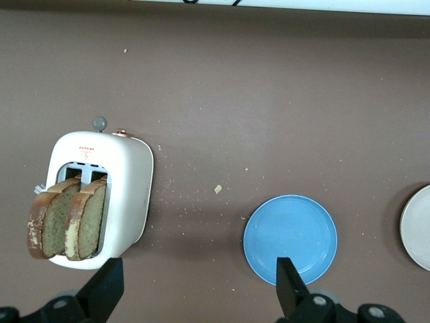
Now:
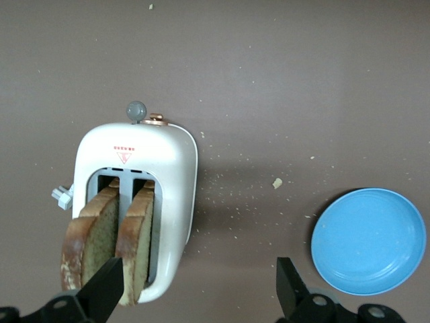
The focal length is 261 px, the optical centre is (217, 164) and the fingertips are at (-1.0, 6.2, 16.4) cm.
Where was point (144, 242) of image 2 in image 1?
[94, 217]
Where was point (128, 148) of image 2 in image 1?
[89, 148]
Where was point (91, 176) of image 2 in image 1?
[61, 168]
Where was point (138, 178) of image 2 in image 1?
[95, 171]
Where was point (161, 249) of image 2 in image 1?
[108, 225]
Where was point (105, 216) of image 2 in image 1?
[66, 195]
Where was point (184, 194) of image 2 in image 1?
[130, 185]
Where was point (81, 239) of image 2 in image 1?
[44, 205]
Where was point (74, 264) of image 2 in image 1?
[37, 222]
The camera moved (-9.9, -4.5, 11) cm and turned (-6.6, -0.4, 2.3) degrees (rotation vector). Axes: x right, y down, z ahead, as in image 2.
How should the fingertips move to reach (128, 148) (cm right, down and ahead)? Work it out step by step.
Same point in image 1: (89, 148)
Lens distortion: small
Corrected for the turn = (89, 148) rotated by (6.6, 0.4, -2.3) degrees = (88, 123)
Disparity in x = 88 − 128 = -40 px
Pixels from centre = 88 − 217 = -129 px
Depth = (focal length × move right − pixels from centre × move ahead) / disparity = (261 × (-9.9) − (-129) × 11) / (-40) = (-2583.9 − (-1419)) / (-40) = -1164.9 / (-40) = 29.1 cm
Right of the camera = (x − centre x) × depth / focal length = (128 − 217) × 29.1 / 261 = -9.9 cm
Down from the camera = (y − centre y) × depth / focal length = (148 − 164) × 29.1 / 261 = -1.8 cm
From the fingertips = (right, down, depth) − fingertips = (-9.9, -1.8, 29.1) − (-1.0, 6.2, 16.4) = (-8.9, -8.0, 12.7) cm
Would the fingertips close on that exact spot? no
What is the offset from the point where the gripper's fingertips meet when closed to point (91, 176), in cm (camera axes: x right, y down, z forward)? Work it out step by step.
Same point in image 1: (61, 168)
Lens distortion: small
Corrected for the turn = (61, 168) rotated by (6.6, 0.4, -2.3) degrees = (63, 144)
Disparity in y = 144 − 176 = -32 px
Pixels from centre = 144 − 164 = -20 px
Depth = (focal length × move down − pixels from centre × move ahead) / disparity = (261 × (-4.5) − (-20) × 11) / (-32) = (-1174.5 − (-220)) / (-32) = -954.5 / (-32) = 29.8 cm
Right of the camera = (x − centre x) × depth / focal length = (91 − 217) × 29.8 / 261 = -14.4 cm
Down from the camera = (y − centre y) × depth / focal length = (176 − 164) × 29.8 / 261 = 1.4 cm
From the fingertips = (right, down, depth) − fingertips = (-14.4, 1.4, 29.8) − (-1.0, 6.2, 16.4) = (-13.4, -4.8, 13.4) cm
Would the fingertips close on that exact spot? no
